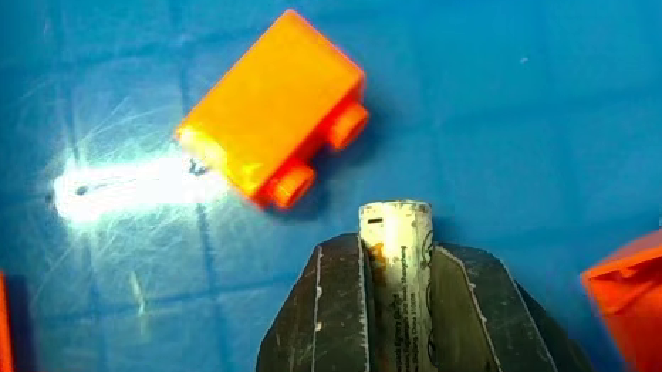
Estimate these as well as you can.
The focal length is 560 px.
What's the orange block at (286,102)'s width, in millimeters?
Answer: approx. 21 millimeters
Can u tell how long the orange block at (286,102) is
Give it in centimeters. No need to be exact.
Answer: approx. 3 centimeters
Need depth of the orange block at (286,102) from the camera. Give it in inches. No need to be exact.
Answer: approx. 4 inches
